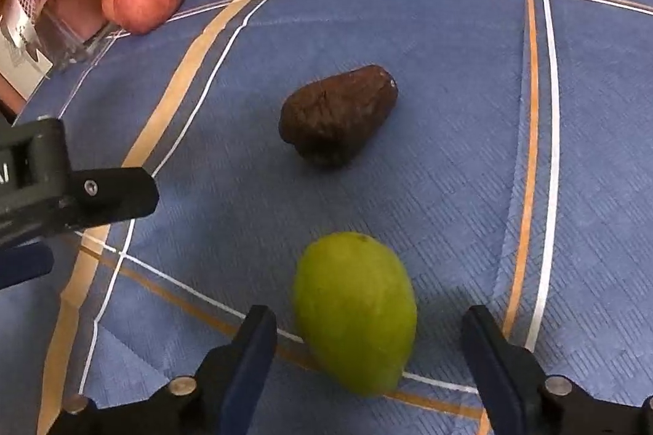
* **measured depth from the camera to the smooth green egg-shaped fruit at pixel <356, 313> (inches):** 4.0
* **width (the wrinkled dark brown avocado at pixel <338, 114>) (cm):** 3.5
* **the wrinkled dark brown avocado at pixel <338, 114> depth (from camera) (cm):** 14.3
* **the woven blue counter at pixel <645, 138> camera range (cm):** 12.7
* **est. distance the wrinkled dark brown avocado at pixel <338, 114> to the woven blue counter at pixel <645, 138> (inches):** 5.2
